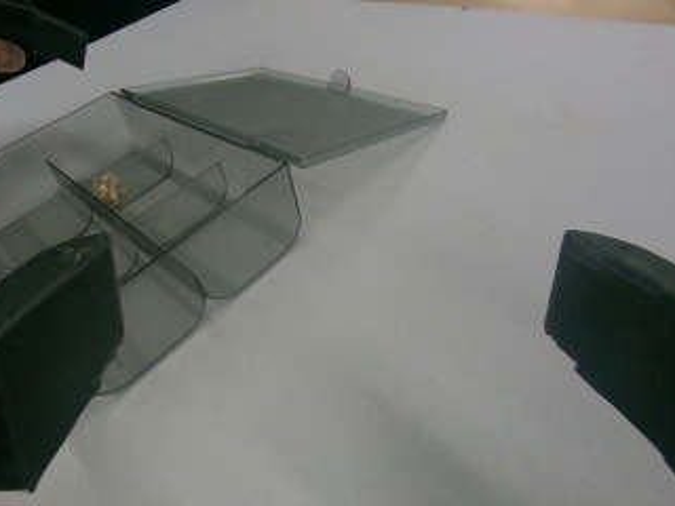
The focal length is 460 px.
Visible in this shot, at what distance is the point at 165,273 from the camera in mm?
172

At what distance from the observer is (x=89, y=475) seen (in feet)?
0.513

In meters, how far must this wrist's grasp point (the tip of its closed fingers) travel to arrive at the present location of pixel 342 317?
0.080

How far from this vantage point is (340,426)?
15.8cm

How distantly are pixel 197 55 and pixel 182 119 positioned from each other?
23.4 cm

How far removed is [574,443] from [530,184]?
5.03 inches

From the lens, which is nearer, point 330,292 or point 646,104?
point 330,292

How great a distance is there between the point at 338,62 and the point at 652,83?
21.1cm

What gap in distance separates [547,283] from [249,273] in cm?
12.5

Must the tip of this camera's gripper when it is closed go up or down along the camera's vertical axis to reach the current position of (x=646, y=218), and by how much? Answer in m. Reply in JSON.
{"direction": "up", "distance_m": 0.021}

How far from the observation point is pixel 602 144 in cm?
24.3

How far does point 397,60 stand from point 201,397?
0.957 feet

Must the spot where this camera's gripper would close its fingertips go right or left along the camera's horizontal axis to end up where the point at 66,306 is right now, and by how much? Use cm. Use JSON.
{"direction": "left", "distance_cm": 3.8}

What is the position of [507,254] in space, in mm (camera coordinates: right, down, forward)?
(72, 0, 203)

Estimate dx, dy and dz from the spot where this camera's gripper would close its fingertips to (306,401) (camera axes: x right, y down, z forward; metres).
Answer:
(-0.011, 0.048, 0.054)

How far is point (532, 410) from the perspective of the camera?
15.4cm

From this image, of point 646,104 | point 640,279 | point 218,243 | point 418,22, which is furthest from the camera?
point 418,22

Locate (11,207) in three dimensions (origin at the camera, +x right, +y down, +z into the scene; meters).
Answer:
(-0.208, -0.029, 0.276)

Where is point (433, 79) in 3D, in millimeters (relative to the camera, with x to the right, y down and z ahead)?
(66, -121, 325)

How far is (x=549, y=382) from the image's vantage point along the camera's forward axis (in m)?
0.159

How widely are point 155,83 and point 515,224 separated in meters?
0.348

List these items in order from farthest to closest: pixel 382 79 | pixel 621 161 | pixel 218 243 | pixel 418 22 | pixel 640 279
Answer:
pixel 418 22
pixel 382 79
pixel 621 161
pixel 218 243
pixel 640 279

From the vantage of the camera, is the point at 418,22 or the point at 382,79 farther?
the point at 418,22

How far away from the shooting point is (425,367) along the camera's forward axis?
0.555 ft

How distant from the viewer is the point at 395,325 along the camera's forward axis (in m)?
0.184

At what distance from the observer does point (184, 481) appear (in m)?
0.151

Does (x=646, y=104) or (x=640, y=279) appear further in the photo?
(x=646, y=104)
